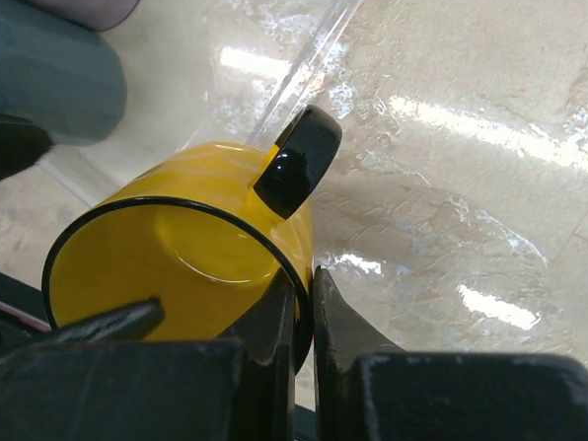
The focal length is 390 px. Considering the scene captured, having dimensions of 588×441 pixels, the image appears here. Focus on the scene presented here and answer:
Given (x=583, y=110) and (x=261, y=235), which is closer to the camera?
(x=261, y=235)

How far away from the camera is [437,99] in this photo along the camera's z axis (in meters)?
0.227

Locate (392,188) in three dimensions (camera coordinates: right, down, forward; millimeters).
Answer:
(61, -20, 241)

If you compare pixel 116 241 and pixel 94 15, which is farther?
pixel 94 15

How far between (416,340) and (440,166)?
0.114 m

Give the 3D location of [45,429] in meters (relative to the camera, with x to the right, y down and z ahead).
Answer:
(-0.019, 0.016, 0.030)

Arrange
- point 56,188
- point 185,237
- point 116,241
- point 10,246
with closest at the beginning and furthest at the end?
1. point 116,241
2. point 185,237
3. point 56,188
4. point 10,246

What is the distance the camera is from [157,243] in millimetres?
177

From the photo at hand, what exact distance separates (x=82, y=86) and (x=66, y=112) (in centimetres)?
1.9

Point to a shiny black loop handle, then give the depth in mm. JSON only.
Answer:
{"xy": [296, 160], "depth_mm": 112}

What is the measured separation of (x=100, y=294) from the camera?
0.147m

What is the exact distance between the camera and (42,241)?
1.062 ft

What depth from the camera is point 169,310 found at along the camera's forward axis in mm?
169

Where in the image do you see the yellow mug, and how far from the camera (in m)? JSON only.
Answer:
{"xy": [183, 234], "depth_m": 0.182}

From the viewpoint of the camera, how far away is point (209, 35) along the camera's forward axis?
26.0 cm

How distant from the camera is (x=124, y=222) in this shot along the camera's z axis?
15.4 centimetres

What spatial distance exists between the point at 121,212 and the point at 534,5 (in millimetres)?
234

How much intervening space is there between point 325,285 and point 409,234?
13.9 centimetres

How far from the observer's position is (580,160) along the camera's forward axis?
8.27 inches
